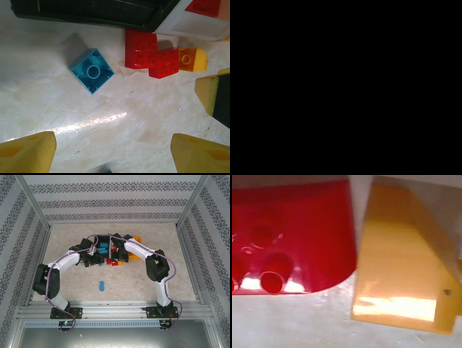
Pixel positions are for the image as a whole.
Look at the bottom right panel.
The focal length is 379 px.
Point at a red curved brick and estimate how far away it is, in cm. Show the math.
Location: (277, 248)
Endpoints: (271, 186), (280, 293)
Size in the image = sqrt((280 - 271)^2 + (293 - 186)^2) = 107 px
Actual size: about 3.4 cm
Distance = focal length * actual size / size in the image = 379 * 3.4 / 107 = 12.0 cm
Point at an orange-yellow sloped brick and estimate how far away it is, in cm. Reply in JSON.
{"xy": [406, 258], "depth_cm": 9.7}
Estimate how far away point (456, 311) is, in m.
0.102
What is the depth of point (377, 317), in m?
0.107
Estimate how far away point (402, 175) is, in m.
0.088
